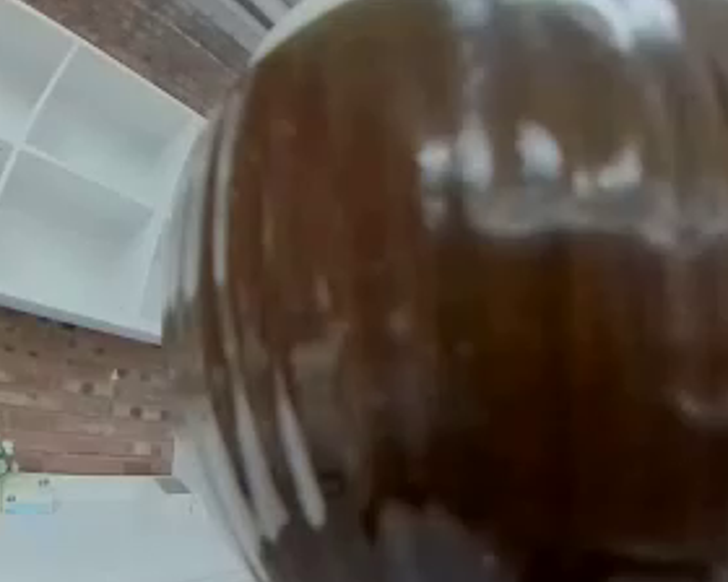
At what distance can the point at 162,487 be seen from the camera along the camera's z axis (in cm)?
113.0

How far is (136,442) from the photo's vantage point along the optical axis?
1264 millimetres

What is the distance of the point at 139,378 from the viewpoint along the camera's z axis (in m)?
1.317

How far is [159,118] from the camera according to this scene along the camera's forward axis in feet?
4.052

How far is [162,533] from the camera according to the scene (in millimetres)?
974

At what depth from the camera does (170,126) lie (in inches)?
50.18

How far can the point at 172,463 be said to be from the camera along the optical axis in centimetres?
133.9

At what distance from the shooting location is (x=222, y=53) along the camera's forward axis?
1609 mm

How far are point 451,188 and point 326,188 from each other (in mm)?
16

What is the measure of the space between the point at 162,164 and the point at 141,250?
0.957 feet

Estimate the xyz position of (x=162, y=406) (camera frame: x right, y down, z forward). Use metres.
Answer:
(-0.722, 0.374, 1.358)

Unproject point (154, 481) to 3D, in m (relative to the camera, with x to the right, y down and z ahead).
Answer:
(-0.693, 0.561, 1.158)
